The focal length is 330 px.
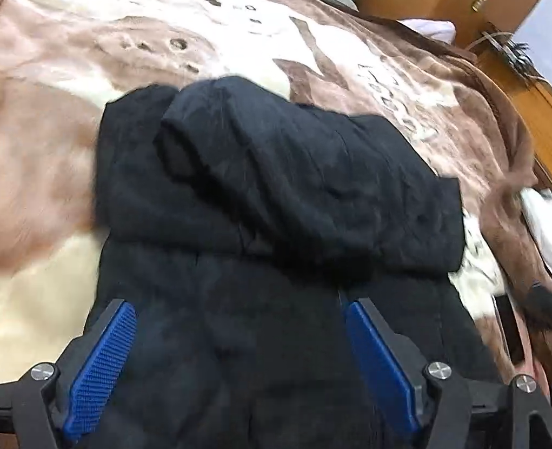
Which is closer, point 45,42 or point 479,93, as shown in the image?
point 45,42

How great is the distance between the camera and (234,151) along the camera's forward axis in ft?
0.90

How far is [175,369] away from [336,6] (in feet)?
4.26

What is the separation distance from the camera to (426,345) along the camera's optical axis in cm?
32.4

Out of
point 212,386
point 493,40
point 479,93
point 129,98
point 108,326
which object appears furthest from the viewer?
point 493,40

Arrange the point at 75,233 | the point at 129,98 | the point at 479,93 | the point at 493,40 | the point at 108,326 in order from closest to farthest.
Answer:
1. the point at 108,326
2. the point at 75,233
3. the point at 129,98
4. the point at 479,93
5. the point at 493,40

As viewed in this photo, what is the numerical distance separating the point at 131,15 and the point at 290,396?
0.61 m

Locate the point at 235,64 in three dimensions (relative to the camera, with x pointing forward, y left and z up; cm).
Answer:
(52.3, 6.4, 27.3)

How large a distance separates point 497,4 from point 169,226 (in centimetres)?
166.3

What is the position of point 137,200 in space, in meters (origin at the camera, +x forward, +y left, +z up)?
(0.267, 0.118, 0.020)

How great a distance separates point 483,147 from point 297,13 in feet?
2.18

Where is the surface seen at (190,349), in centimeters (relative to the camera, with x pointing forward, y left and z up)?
(21.8, 5.8, -8.8)

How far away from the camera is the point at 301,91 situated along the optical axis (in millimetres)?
568

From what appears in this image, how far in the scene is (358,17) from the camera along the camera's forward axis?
3.653 ft

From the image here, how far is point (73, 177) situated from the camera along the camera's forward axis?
269 mm

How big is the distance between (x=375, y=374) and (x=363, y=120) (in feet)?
1.38

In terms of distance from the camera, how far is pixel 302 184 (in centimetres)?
28.6

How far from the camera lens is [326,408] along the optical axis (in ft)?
0.79

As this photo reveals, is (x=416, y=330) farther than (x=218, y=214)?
Yes

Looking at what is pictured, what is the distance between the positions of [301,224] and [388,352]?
198 millimetres

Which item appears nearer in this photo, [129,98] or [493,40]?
[129,98]

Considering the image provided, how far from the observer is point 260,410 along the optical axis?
21.8 centimetres

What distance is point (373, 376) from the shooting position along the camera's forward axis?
3.61 inches
